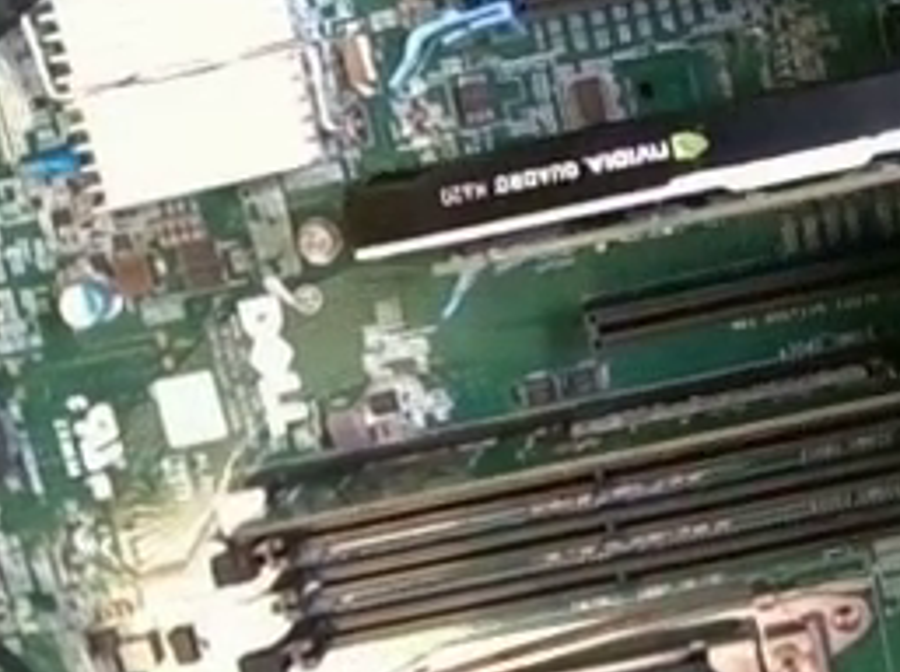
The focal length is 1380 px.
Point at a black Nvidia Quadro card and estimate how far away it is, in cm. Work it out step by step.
Position in the image: (838, 127)
Edges: (656, 118), (672, 201)
Span in the image = √((672 - 656)² + (201 - 118)²) = 85 px
Real span ≈ 1.1 cm
Depth = focal length · real span / span in the image = 1380 · 1.1 / 85 = 17.9 cm
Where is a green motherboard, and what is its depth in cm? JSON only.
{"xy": [131, 372], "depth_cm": 26.5}
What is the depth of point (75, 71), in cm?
24.6
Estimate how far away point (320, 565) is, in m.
0.267
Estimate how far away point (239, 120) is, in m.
0.245
